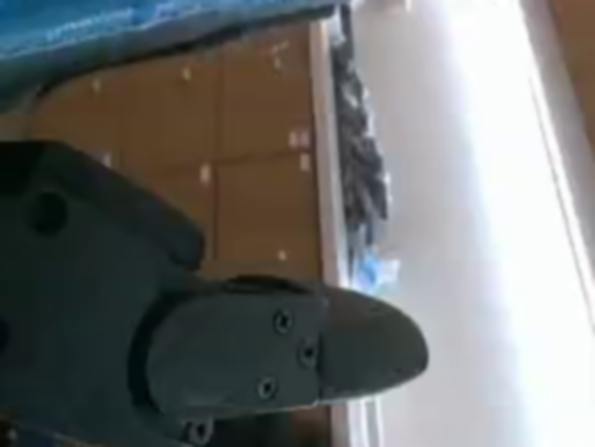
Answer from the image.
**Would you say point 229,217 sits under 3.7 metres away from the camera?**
yep

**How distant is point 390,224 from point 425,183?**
0.16 metres

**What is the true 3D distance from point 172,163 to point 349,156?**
0.49 metres

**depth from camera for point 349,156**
2.51 metres

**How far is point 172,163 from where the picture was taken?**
2.35 metres

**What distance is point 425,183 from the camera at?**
2.46 metres

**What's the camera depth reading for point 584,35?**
2.26 metres

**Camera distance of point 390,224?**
2.40 metres

